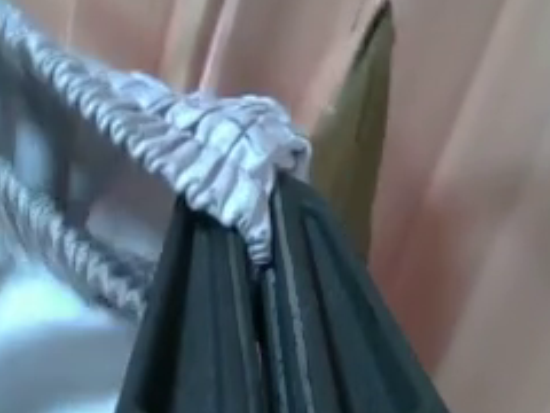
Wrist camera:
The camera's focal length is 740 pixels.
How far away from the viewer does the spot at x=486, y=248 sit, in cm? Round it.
65 cm.
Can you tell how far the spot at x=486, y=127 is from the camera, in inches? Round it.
24 in.
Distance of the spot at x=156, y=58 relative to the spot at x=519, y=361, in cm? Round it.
44 cm.
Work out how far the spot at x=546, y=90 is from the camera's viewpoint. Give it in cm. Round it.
59 cm.
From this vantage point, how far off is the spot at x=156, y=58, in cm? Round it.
74 cm.
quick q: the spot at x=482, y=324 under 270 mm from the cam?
No.
